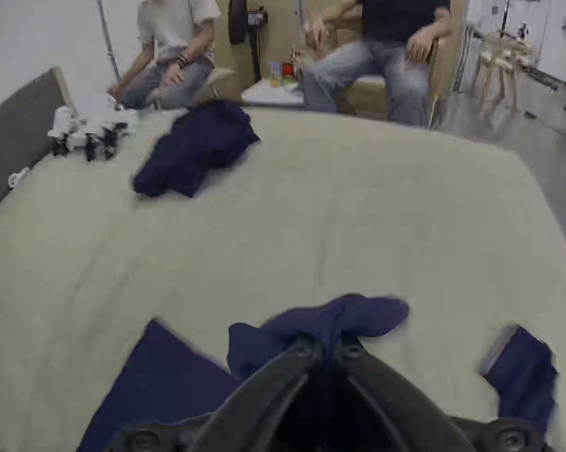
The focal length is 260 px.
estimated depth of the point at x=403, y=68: 81.6 cm
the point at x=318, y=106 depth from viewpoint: 99.7 cm
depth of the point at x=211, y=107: 56.5 cm
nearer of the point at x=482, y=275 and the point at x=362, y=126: the point at x=482, y=275
